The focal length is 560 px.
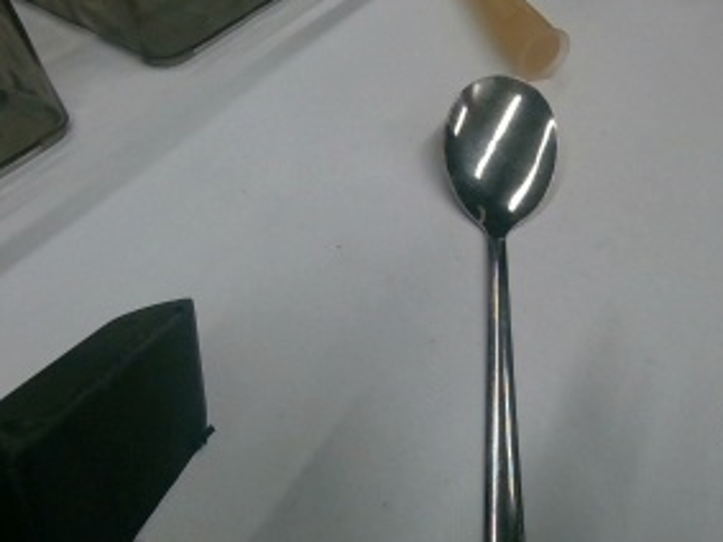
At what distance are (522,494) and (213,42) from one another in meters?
0.195

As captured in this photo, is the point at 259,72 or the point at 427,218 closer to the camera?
the point at 427,218

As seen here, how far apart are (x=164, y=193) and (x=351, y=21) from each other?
0.369 feet

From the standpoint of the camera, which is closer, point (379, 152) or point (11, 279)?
point (11, 279)

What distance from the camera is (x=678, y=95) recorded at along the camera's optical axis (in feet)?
0.674

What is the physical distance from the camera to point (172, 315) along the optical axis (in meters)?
0.079

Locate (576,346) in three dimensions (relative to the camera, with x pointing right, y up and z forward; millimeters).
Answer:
(57, -20, 142)

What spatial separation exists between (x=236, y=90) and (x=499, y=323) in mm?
128

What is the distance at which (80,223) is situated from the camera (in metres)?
0.168

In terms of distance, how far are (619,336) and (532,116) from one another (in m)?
0.074

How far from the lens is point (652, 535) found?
114 millimetres

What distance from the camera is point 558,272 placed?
6.13 inches

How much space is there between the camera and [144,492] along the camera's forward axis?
0.072 m

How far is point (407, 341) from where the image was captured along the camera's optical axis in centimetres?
14.4

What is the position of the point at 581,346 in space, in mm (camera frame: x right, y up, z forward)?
(58, -20, 142)

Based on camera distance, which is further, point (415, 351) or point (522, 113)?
point (522, 113)

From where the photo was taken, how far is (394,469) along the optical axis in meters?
0.124

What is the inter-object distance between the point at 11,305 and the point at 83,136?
0.065 meters

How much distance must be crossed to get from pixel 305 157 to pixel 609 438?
123mm

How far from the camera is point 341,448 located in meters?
0.127

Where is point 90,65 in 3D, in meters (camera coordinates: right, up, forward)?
(-0.098, 0.075, 0.213)

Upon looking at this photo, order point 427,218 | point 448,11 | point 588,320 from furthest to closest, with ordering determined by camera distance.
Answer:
point 448,11 > point 427,218 > point 588,320

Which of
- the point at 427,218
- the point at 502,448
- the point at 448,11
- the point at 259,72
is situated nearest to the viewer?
the point at 502,448
